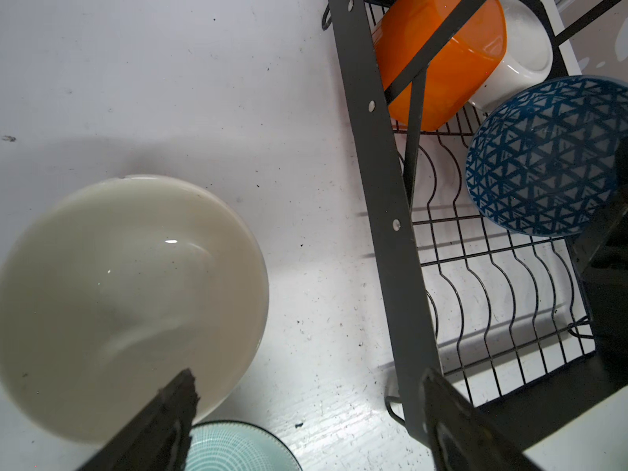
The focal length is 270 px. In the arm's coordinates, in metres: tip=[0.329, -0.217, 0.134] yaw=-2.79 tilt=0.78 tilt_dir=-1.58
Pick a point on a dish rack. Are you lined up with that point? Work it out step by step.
Dish rack: at (539, 340)
Going straight down, the gripper lands at: (251, 340)
Error right in the picture ~ 0.316 m
Error up in the picture ~ -0.014 m
Picture right, in the arm's axes = (cos(yaw), sin(yaw)) = (cos(-2.79), sin(-2.79)) = (-0.939, -0.344)
Picture up, in the arm's axes = (-sin(yaw), cos(yaw)) = (0.344, -0.939)
Move = error right * picture right + error up * picture up = 0.316 * (-0.939, -0.344) + (-0.014) * (0.344, -0.939) = (-0.302, -0.096) m
Goal = tip + move = (0.329, -0.217) + (-0.302, -0.096) = (0.027, -0.313) m
Length of the move = sqrt((-0.302)**2 + (-0.096)**2) = 0.317 m
Lined up (within 0.02 m)? 0.317 >= 0.02, so no
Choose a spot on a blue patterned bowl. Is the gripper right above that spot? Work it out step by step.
Blue patterned bowl: at (539, 165)
Going straight down, the gripper lands at: (251, 340)
Error right in the picture ~ 0.241 m
Error up in the picture ~ 0.137 m
Picture right, in the arm's axes = (cos(yaw), sin(yaw)) = (cos(-2.79), sin(-2.79)) = (-0.939, -0.344)
Picture up, in the arm's axes = (-sin(yaw), cos(yaw)) = (0.344, -0.939)
Move = error right * picture right + error up * picture up = 0.241 * (-0.939, -0.344) + 0.137 * (0.344, -0.939) = (-0.179, -0.212) m
Goal = tip + move = (0.329, -0.217) + (-0.179, -0.212) = (0.150, -0.429) m
Length of the move = sqrt((-0.179)**2 + (-0.212)**2) = 0.277 m
Lined up (within 0.02 m)? 0.277 >= 0.02, so no
